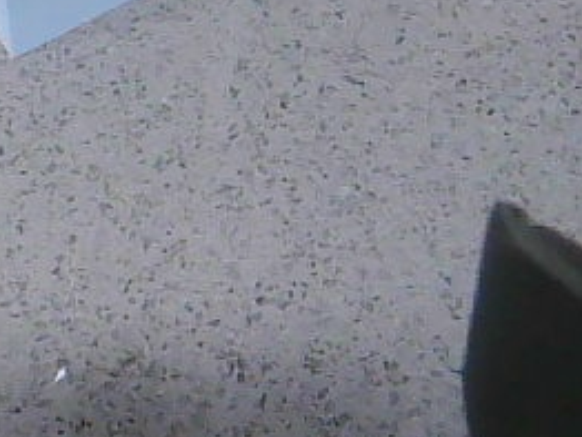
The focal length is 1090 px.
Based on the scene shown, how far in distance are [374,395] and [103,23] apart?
139 millimetres

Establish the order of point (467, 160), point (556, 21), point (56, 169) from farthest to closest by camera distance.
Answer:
point (556, 21) → point (467, 160) → point (56, 169)

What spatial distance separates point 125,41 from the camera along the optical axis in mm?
338

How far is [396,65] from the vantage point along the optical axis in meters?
0.348

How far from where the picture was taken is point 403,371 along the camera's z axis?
0.309 metres

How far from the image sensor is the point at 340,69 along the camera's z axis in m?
0.345

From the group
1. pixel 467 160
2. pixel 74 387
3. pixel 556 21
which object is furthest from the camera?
pixel 556 21

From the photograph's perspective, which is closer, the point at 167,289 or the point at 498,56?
the point at 167,289

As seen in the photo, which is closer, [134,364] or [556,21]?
[134,364]

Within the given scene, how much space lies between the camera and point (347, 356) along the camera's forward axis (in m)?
0.308

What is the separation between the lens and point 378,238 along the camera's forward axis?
0.323 metres

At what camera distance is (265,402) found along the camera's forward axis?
29.9 cm

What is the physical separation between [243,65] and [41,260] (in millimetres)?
89

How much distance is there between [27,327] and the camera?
0.976 feet

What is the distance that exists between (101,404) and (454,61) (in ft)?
0.502

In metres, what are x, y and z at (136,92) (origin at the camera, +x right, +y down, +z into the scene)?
(-0.047, -0.038, 0.332)

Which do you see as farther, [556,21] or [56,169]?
[556,21]

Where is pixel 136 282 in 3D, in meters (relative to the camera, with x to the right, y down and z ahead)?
(-0.043, 0.018, 0.307)

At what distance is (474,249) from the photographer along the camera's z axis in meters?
0.326

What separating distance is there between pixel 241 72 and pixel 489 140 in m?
0.077

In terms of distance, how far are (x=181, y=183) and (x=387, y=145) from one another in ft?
0.209

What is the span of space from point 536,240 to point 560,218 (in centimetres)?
23.5

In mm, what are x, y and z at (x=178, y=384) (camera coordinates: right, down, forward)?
(-30, 44, 298)
